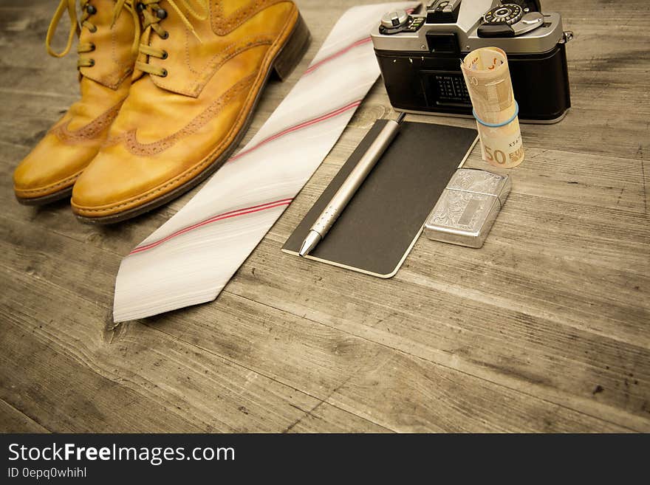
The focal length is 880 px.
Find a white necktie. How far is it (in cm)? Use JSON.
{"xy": [252, 181], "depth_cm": 58.2}
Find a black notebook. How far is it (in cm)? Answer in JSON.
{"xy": [388, 199], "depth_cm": 52.3}
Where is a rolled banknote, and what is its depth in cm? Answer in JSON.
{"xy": [494, 106], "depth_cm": 47.8}
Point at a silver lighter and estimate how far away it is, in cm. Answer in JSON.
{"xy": [467, 207], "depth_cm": 48.9}
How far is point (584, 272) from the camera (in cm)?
45.1
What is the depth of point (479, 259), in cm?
47.6
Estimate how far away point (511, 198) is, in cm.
49.6
